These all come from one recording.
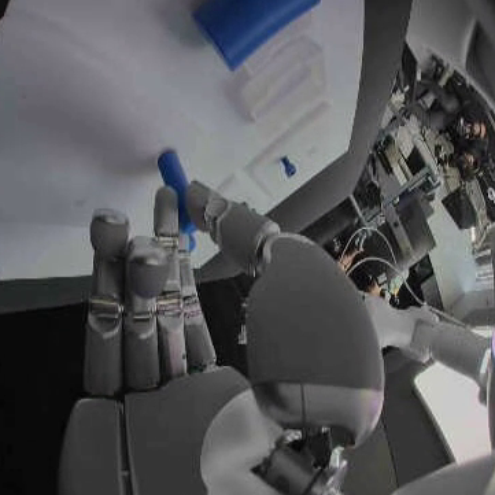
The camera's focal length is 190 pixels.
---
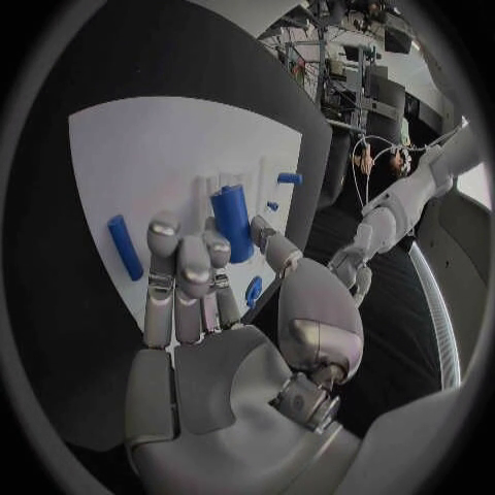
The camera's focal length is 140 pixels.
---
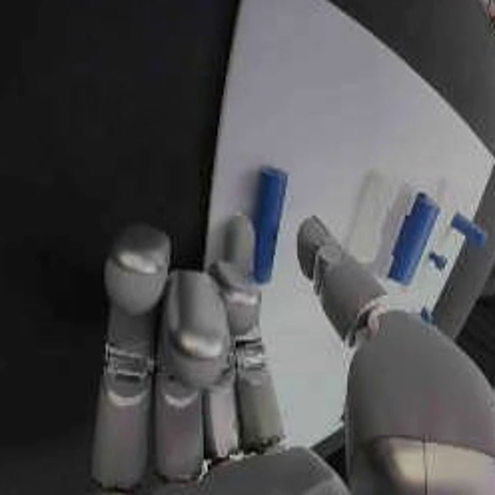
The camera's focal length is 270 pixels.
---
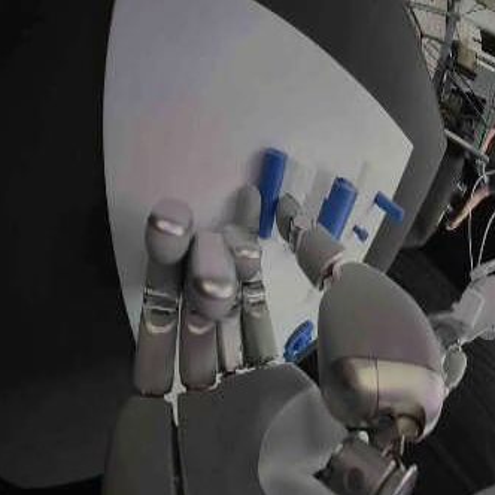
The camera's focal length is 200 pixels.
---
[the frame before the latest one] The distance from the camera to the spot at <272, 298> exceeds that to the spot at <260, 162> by 1.6 inches.
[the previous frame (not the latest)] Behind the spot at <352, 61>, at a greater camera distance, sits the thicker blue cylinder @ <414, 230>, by 1.9 inches.
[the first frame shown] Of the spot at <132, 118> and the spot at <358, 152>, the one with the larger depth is the spot at <358, 152>.
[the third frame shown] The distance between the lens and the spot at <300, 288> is 7.0 inches.
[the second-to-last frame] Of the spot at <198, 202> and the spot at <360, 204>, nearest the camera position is the spot at <198, 202>.
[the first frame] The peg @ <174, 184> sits 4.4 inches from the camera.
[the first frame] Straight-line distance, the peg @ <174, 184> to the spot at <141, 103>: 1.9 inches.
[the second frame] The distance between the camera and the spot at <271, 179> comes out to 9.1 inches.
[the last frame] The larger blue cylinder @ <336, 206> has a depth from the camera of 5.7 inches.
